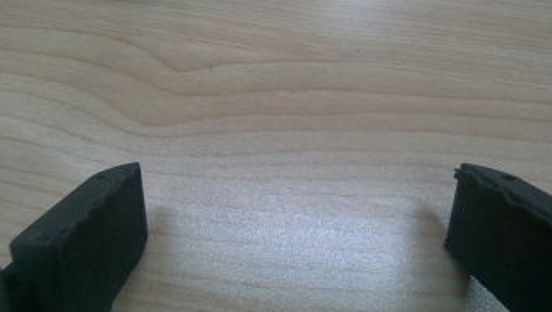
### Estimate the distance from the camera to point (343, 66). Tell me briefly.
Estimated at 0.131 meters.

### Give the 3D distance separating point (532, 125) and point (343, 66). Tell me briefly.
About 0.067 meters, straight-line.

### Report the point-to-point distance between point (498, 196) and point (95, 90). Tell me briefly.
Close to 0.127 meters.

